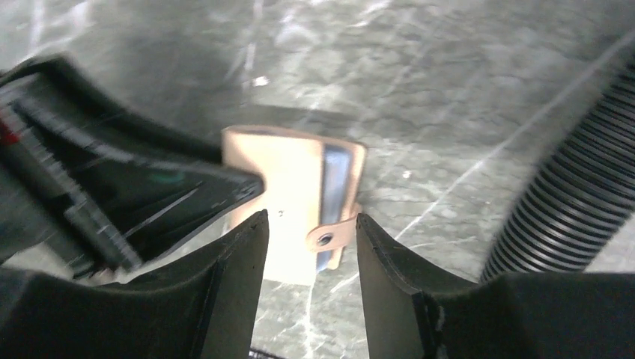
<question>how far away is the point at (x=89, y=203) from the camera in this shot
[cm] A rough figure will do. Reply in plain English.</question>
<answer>That's 15cm.</answer>
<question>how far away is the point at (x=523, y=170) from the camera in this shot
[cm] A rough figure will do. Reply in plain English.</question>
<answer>That's 20cm.</answer>
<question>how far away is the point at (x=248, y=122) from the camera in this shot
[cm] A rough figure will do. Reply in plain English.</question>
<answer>That's 22cm.</answer>
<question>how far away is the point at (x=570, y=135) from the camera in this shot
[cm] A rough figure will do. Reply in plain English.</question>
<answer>That's 17cm.</answer>
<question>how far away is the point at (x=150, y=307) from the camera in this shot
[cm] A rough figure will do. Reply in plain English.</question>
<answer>That's 5cm.</answer>
